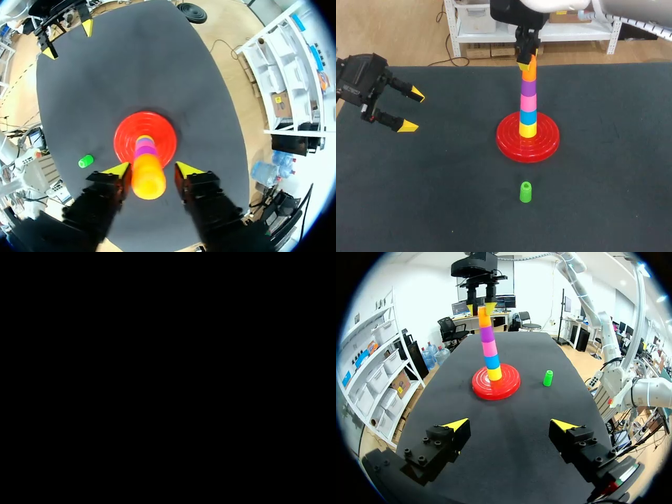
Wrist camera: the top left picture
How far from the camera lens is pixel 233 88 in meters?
1.16

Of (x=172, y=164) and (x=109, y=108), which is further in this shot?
(x=172, y=164)

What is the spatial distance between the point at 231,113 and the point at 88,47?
0.55 metres

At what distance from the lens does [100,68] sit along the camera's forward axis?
31.0cm

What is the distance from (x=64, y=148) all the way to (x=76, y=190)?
0.16 meters

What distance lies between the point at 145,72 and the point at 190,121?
19.5cm

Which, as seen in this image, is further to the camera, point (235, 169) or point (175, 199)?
point (235, 169)

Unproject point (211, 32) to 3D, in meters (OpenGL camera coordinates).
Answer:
(0.568, 1.132, -1.111)

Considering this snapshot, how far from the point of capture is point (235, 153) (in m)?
0.38

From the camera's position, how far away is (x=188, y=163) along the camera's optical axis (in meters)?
0.35

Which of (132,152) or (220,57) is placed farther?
(220,57)

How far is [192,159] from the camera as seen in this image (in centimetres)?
35.5

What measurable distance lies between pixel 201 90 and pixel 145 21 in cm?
33.1

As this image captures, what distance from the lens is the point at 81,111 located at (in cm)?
30.5

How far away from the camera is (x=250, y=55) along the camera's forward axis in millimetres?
1013

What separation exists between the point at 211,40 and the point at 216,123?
50.70 inches

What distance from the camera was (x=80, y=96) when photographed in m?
0.30

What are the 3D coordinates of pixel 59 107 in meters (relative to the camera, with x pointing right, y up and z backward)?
(-0.367, 0.060, -0.290)

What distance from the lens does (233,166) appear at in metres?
0.38

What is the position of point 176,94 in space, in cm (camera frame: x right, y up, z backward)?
(2.6, 9.0, -34.3)

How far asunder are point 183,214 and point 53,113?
0.58m
